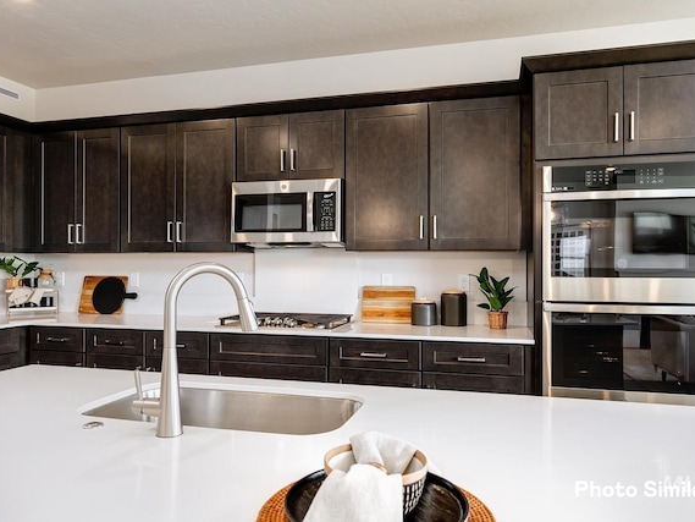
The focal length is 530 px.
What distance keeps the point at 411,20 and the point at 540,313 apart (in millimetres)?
1826

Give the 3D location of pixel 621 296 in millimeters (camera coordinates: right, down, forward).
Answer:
(1348, 175, 2586)

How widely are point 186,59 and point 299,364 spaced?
227 centimetres

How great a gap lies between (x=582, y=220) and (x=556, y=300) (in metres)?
0.42

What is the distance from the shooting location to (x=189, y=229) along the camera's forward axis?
3642 mm

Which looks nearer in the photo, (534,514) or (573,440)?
(534,514)

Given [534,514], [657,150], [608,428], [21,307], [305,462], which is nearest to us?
[534,514]

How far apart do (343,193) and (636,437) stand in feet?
7.79

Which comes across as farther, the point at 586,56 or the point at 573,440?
the point at 586,56

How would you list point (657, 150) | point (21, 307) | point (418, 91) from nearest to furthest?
point (657, 150) → point (418, 91) → point (21, 307)

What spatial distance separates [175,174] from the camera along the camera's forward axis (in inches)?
144

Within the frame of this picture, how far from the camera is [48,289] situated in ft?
13.1

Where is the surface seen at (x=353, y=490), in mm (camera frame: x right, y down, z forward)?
(8, 309, 713)

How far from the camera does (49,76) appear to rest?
4082mm

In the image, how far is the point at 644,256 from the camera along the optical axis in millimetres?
2561

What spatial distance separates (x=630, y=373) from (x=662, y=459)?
5.53 ft

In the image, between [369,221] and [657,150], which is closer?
[657,150]

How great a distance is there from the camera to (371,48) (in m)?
3.52

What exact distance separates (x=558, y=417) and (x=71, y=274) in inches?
161

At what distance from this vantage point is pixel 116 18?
312cm

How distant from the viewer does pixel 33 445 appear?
1.18 metres

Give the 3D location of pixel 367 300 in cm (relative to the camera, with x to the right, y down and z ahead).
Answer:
(13, 26, 358)

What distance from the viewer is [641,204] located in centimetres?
257
